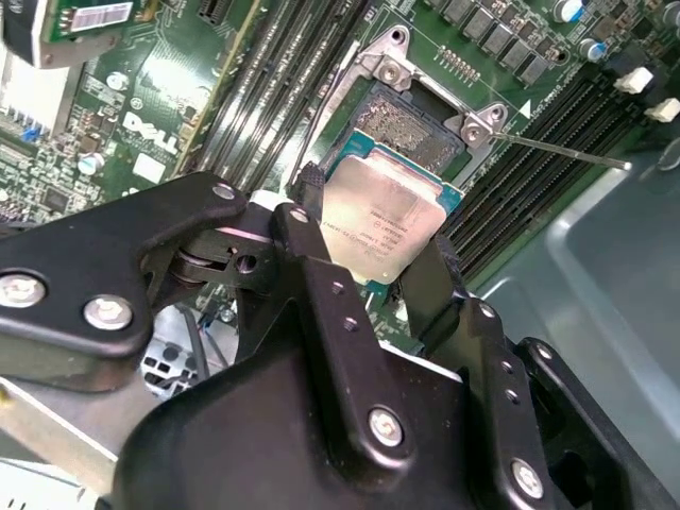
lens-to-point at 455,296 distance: 12.6 cm
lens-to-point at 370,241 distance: 15.1 cm
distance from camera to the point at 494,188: 20.7 cm
